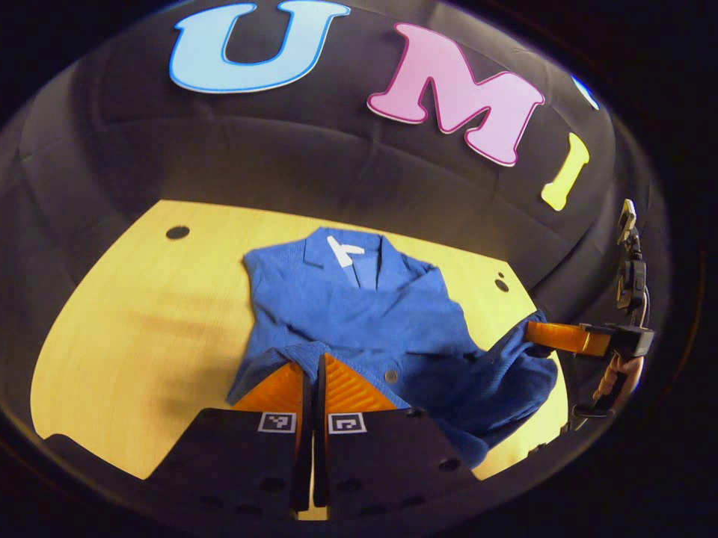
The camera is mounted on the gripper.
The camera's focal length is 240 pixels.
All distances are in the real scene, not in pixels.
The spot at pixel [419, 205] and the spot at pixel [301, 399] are 565 millimetres apart.
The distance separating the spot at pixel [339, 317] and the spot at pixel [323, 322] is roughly 30 millimetres.
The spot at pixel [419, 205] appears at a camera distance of 566 millimetres.
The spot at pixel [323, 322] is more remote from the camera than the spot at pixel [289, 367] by 215 millimetres.
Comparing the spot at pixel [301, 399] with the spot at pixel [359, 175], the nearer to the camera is the spot at pixel [301, 399].
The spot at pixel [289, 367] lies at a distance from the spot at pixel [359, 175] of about 479 millimetres.
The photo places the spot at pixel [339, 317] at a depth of 355 millimetres.
